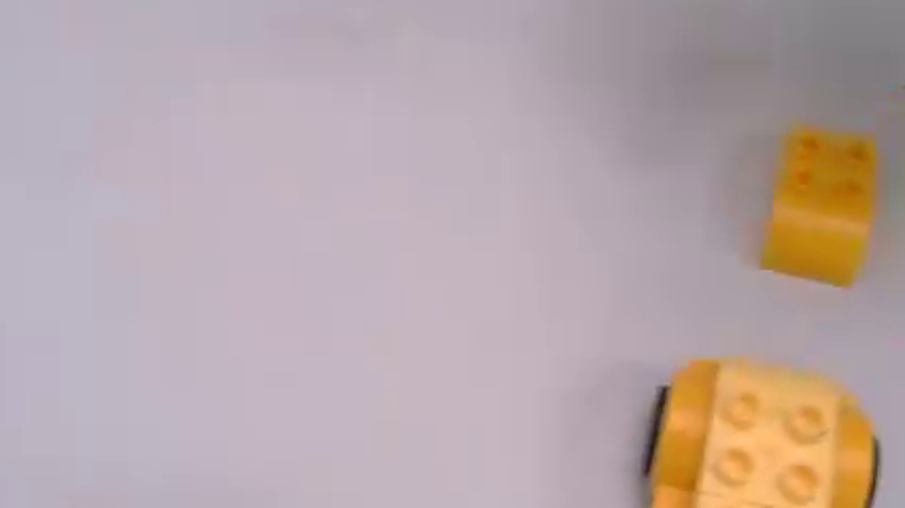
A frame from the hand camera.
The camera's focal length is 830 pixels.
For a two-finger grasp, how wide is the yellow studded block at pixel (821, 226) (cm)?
3.2 cm
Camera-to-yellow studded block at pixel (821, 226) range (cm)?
27.0 cm
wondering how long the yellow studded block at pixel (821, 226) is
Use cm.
5.1 cm
